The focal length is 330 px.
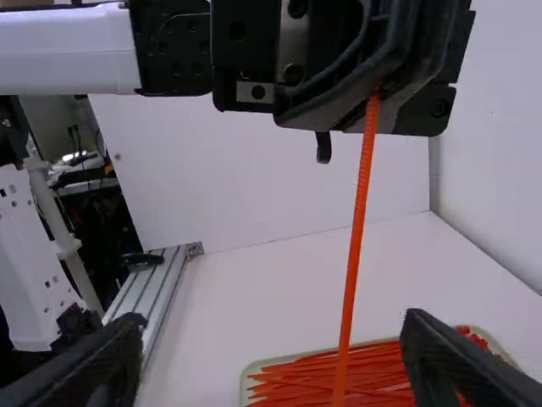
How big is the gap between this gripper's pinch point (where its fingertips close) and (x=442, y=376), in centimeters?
4.3

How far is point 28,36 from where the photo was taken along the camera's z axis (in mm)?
218

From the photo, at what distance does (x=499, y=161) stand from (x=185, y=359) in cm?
67.1

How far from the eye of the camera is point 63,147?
1.95 m

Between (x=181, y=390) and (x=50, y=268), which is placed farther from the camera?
(x=181, y=390)

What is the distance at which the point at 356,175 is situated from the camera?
33.06 inches

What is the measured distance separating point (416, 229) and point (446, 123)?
0.74 metres

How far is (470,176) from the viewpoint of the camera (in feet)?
2.36

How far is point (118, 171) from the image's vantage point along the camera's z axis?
2.645ft

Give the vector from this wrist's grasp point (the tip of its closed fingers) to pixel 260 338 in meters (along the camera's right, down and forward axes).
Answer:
(-0.021, 0.190, 0.474)

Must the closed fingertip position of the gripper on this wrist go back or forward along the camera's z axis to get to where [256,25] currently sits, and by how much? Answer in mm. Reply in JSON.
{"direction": "forward", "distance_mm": 36}

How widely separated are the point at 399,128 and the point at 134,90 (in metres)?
0.17

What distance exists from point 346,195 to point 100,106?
2.046ft

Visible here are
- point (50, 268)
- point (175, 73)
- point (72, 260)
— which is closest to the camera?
point (175, 73)

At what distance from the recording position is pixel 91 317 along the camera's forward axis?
0.40m

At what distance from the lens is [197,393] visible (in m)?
0.49

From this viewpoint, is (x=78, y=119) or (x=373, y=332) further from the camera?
(x=78, y=119)

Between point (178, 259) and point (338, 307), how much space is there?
42.0 cm

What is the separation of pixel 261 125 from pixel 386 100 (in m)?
0.72

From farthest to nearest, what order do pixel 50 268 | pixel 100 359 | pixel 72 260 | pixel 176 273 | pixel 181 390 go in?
pixel 72 260
pixel 176 273
pixel 181 390
pixel 50 268
pixel 100 359

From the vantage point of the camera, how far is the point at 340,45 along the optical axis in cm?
10.9

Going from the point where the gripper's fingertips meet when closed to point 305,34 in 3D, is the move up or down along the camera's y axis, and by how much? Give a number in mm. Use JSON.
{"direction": "up", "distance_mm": 93}

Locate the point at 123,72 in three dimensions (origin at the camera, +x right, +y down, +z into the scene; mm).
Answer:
(-96, -87, 213)

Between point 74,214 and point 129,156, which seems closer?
point 129,156

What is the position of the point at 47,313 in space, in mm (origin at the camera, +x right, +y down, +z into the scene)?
(-236, 111, 345)

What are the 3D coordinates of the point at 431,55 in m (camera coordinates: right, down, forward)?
(0.028, -0.027, 0.058)

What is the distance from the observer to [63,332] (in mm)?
362
